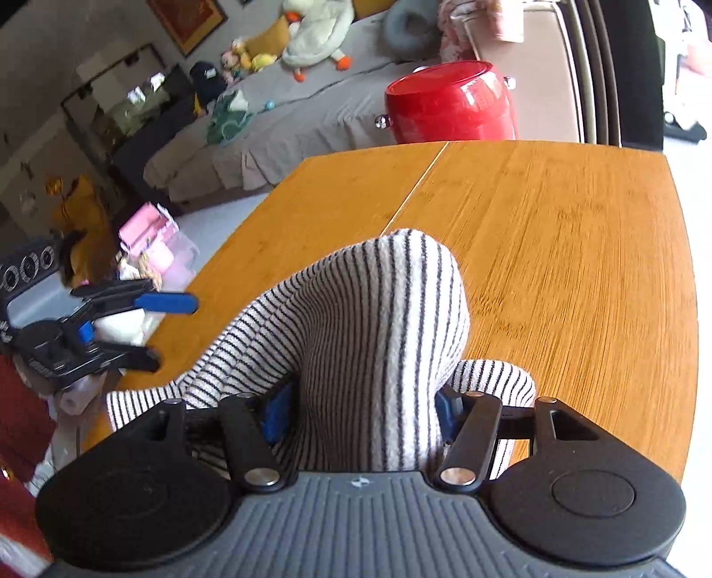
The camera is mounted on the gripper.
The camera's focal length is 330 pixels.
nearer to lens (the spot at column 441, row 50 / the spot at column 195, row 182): The spot at column 441, row 50.
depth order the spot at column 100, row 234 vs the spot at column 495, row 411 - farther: The spot at column 100, row 234.
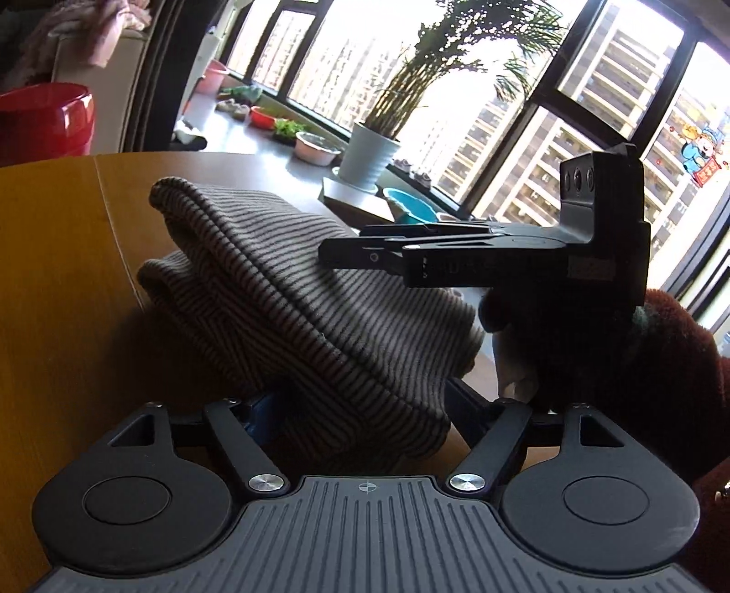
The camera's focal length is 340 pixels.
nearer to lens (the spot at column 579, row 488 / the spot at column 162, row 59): The spot at column 579, row 488.
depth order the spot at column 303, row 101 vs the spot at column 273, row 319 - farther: The spot at column 303, row 101.
